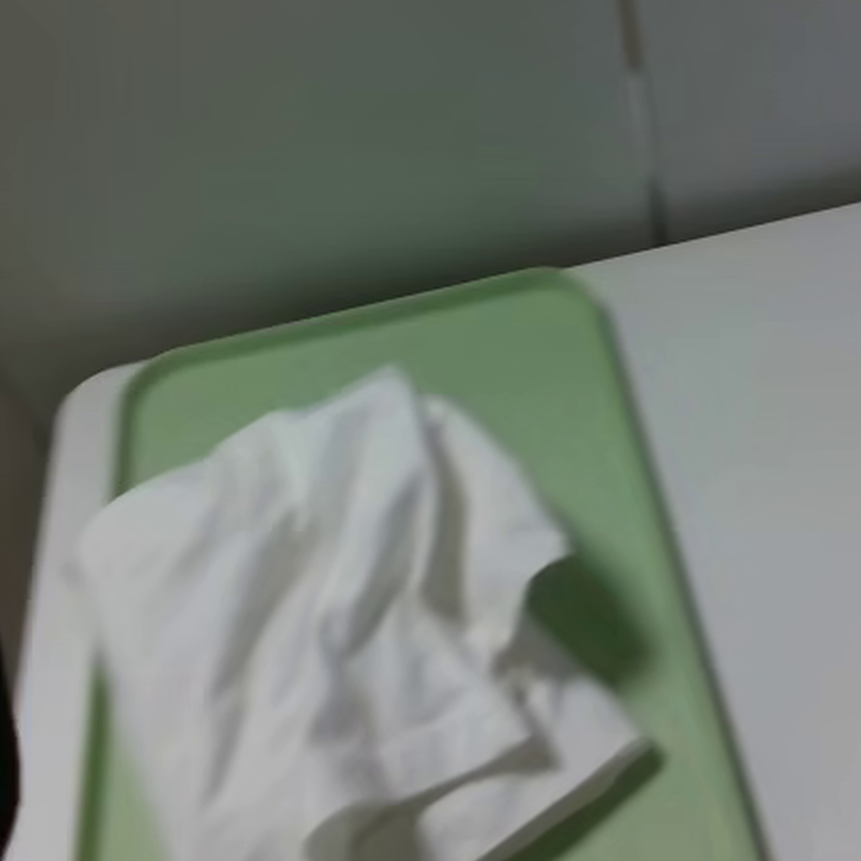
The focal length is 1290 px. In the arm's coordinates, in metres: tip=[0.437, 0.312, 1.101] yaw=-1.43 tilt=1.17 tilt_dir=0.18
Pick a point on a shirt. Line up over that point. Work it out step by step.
Shirt: at (330, 639)
Where the gripper would land: below the picture
Gap right in the picture ≈ -0.084 m
Gap up in the picture ≈ 0.184 m
Picture right, in the arm's axes = (cos(yaw), sin(yaw)) = (cos(-1.43), sin(-1.43)) = (0.140, -0.990)
Picture up, in the arm's axes = (-sin(yaw), cos(yaw)) = (0.990, 0.140)
Move = gap right × picture right + gap up × picture up = -0.084 × (0.140, -0.990) + 0.184 × (0.990, 0.140) = (0.170, 0.109) m
Goal = tip + move = (0.437, 0.312) + (0.170, 0.109) = (0.607, 0.421) m
Length of the move = √(0.170² + 0.109²) = 0.202 m
Lined up already (within 0.02 m)? 0.202 ≥ 0.02, so no
